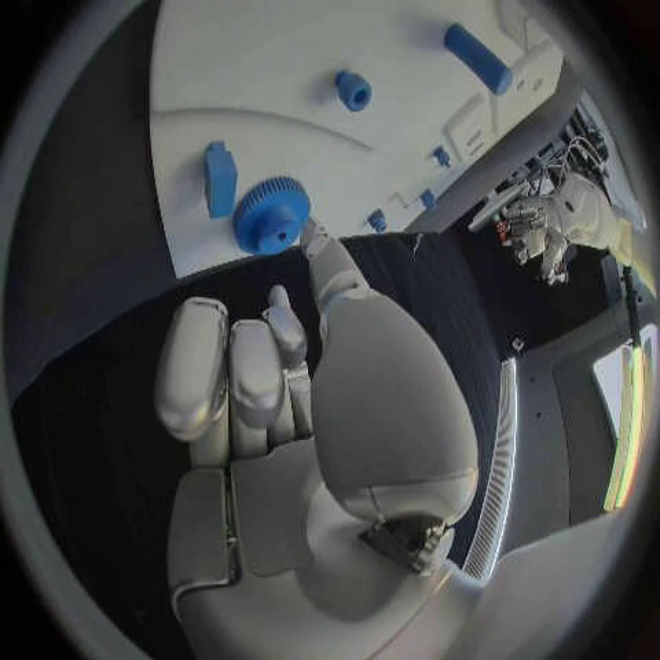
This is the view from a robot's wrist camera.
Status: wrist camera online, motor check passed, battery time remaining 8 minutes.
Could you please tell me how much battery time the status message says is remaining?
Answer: The status message says 8 minutes of battery time remain.
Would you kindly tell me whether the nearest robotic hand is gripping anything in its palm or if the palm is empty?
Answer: The palm is empty.
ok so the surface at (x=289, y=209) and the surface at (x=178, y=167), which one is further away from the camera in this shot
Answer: The surface at (x=289, y=209).
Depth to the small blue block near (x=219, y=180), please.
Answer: 2.6 in.
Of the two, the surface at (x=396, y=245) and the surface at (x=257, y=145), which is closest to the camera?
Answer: The surface at (x=257, y=145).
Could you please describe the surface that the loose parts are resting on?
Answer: They are resting on a smooth, pale surface with a few raised or recessed shapes.
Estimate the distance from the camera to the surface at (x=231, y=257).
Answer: 6.0 in.
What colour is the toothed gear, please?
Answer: Blue.
